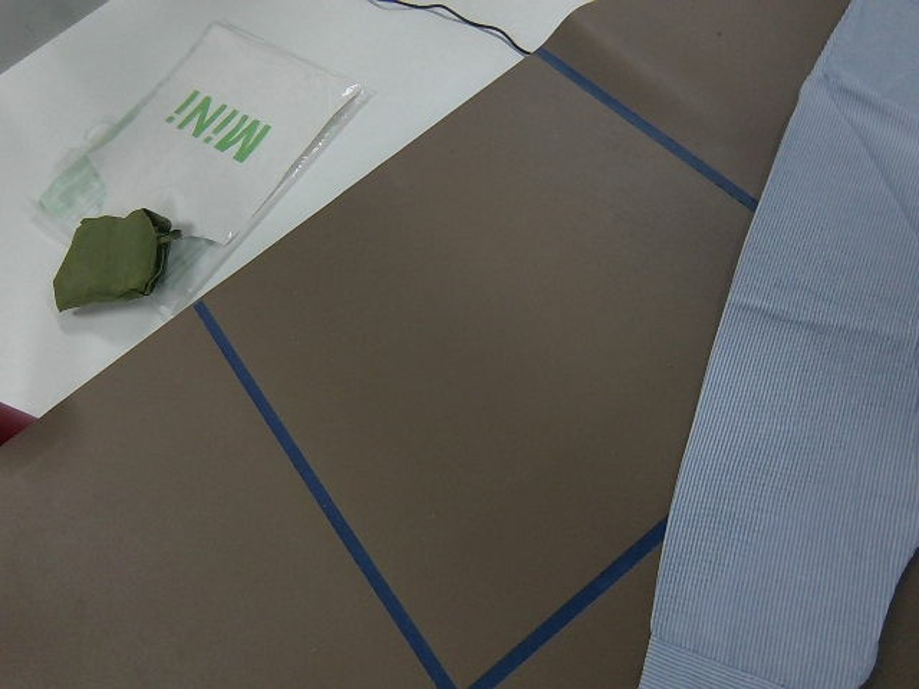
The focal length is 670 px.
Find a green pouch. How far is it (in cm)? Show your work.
Pixel: (117, 259)
Edge pixels: (59, 267), (169, 248)
Apparent size = √((169 − 59)² + (267 − 248)²) = 112 px
True size ≈ 12.3 cm
Distance = focal length × true size ÷ apparent size = 670 × 12.3 ÷ 112 = 73.6 cm
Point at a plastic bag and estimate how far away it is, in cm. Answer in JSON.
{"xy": [231, 129], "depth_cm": 83.3}
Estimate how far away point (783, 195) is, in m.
0.52
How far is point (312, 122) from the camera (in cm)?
81.0
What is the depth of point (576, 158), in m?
0.58
